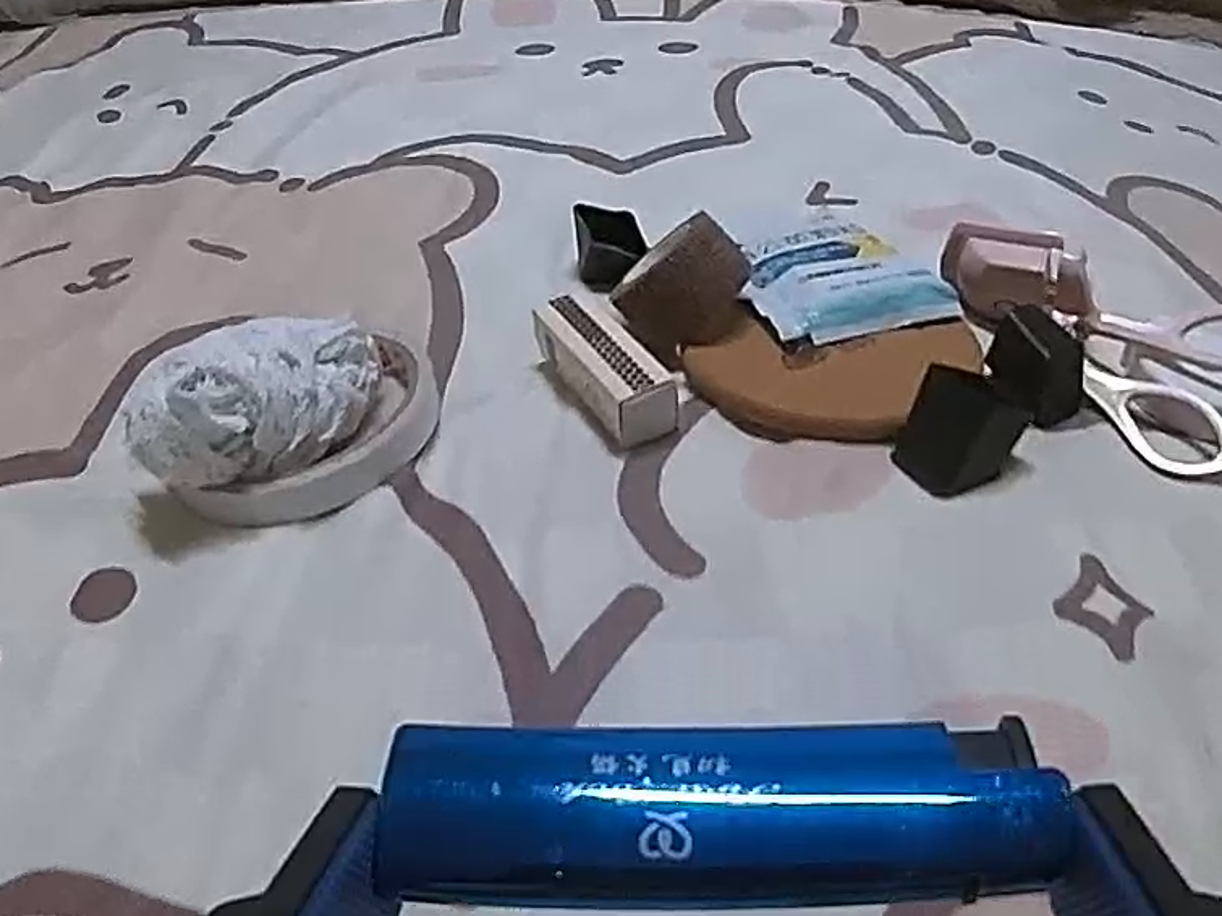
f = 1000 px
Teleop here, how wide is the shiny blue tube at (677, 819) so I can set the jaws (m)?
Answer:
0.020
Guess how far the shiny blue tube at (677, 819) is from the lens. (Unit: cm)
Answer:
10.5
